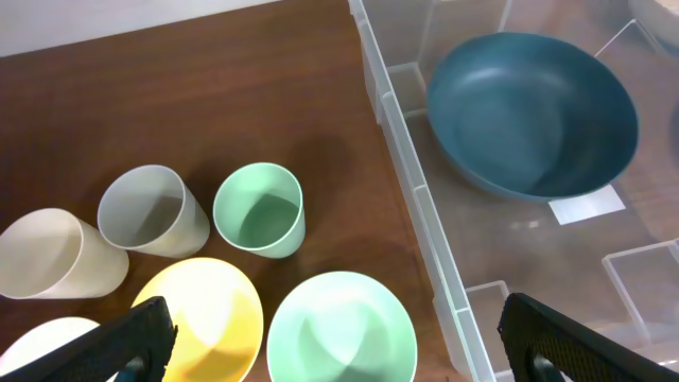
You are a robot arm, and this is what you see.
> For a person standing where the camera is and facing the same way, which hand, left or right, is nearer to the container @ [501, 249]?
Right
> If you swept your gaze across the photo from one side edge to the other, which edge, left or right, should you start from to reach the container @ [501, 249] as late as possible?
Left
